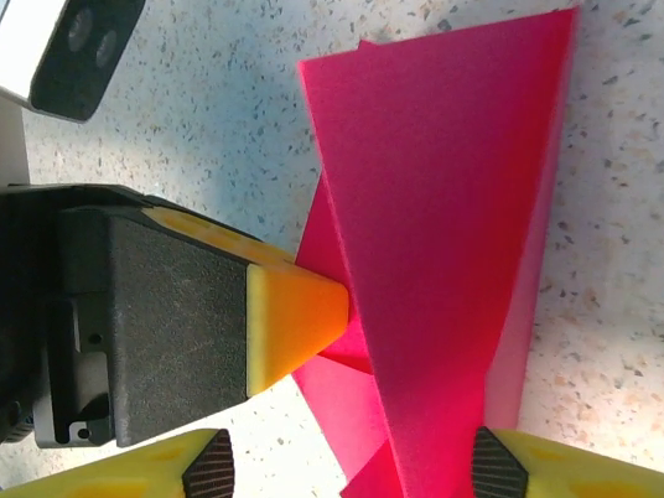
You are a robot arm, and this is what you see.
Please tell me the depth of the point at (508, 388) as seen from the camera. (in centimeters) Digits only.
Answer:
12.6
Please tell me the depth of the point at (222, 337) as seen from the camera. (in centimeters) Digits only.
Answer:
12.0
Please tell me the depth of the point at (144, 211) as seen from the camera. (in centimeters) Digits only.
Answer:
12.9
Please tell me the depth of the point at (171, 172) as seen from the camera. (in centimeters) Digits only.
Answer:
24.0
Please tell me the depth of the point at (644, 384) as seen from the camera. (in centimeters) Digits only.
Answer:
11.2
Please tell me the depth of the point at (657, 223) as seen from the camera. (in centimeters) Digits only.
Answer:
11.0
